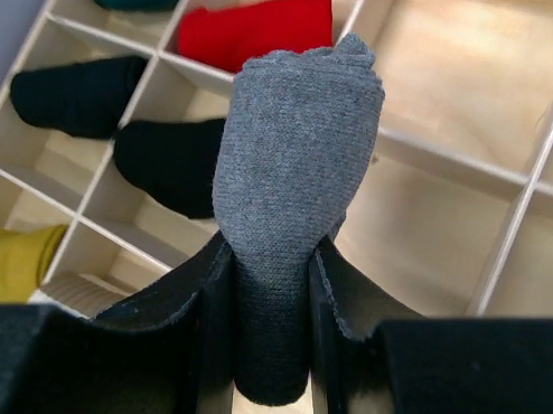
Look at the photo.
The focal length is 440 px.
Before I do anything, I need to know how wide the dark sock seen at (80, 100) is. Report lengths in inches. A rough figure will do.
2 inches
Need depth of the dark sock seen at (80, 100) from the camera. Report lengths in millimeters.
281 millimeters
